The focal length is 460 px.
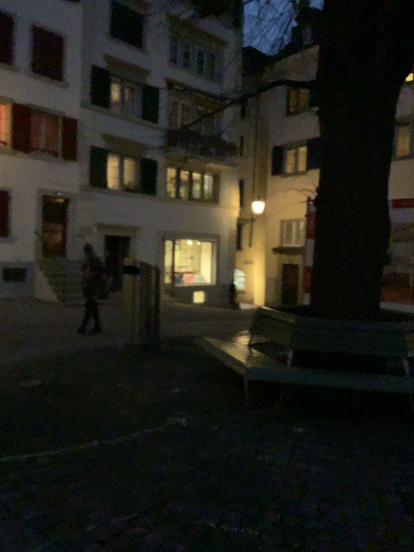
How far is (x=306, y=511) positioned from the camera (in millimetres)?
2195

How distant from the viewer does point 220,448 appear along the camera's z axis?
114 inches

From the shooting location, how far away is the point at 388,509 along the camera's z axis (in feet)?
7.40

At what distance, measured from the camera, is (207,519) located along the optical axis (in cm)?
209

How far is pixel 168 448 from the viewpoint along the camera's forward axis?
2867 mm

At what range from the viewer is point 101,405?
3613 millimetres

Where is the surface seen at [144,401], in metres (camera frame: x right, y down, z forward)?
(-0.50, 1.06, 3.74)

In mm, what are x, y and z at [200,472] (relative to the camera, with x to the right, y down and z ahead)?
(-31, 1117, 2559)

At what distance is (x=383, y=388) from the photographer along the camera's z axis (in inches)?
135

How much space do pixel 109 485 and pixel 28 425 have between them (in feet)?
3.47

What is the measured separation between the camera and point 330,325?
3.79 meters

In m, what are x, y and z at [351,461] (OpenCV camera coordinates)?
(0.86, 1.13, 2.74)

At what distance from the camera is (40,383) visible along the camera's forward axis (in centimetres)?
411

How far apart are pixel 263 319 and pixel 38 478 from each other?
2.50 meters
